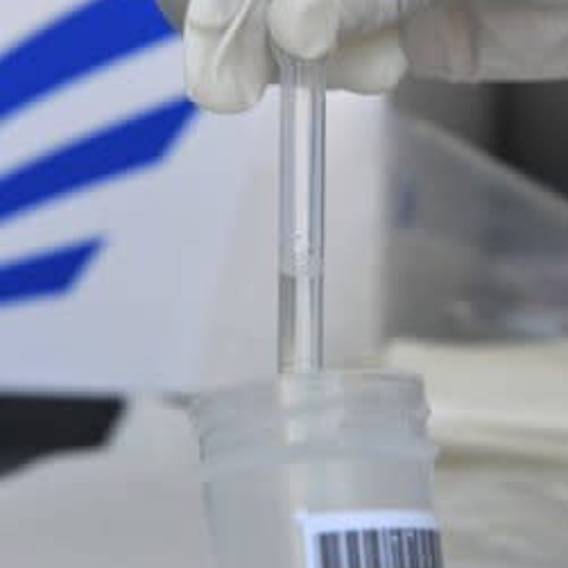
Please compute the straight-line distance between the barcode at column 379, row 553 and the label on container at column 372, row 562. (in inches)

0.1 in or so.

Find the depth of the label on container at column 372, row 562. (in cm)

It's about 55.4 cm away.

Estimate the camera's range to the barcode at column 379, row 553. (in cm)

I'd estimate 55.5 cm.

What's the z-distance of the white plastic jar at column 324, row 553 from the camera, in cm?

That's 55.1 cm.

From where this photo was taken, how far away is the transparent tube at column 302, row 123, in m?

Close to 0.581 m.

